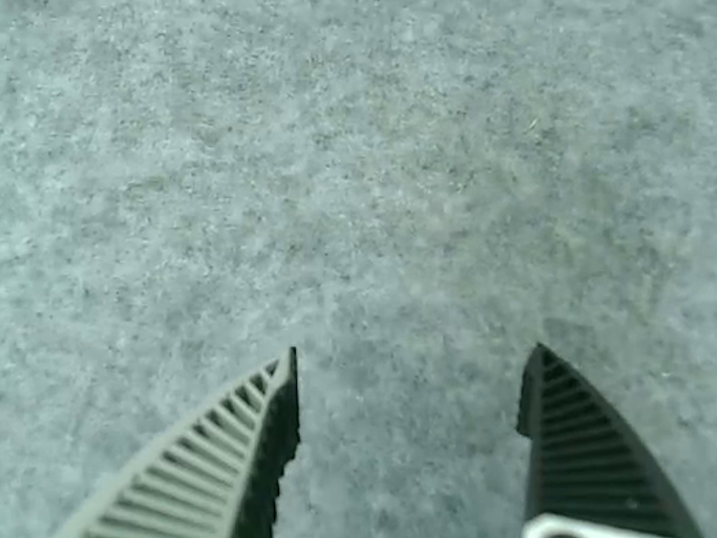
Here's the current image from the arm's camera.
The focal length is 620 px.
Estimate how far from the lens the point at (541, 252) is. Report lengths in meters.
About 0.152m from the camera.

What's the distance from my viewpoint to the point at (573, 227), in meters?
Its depth is about 0.153m.

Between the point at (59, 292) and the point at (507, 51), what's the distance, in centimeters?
Best guess: 12.5cm.

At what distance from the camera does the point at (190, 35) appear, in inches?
Depth: 6.2in.

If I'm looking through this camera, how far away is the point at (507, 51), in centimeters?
Somewhere near 15.9cm.

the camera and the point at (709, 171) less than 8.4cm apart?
no

